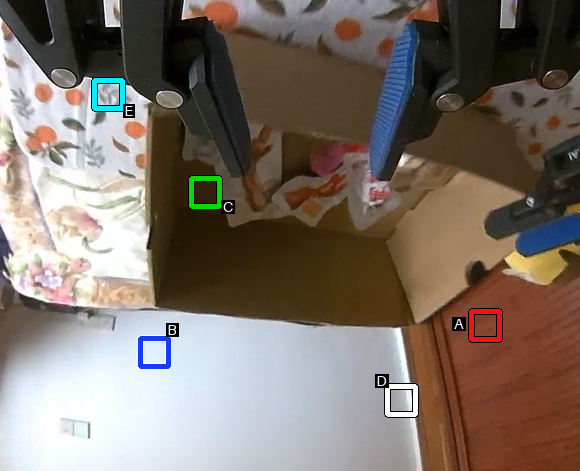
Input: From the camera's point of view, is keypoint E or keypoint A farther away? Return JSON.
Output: {"value": "keypoint A"}
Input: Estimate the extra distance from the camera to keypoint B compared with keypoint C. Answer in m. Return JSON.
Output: {"value_m": 1.415}
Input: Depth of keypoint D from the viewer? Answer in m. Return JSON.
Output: {"value_m": 2.051}
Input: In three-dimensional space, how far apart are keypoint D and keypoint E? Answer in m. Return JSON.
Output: {"value_m": 2.292}
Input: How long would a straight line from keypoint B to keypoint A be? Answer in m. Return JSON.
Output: {"value_m": 1.610}
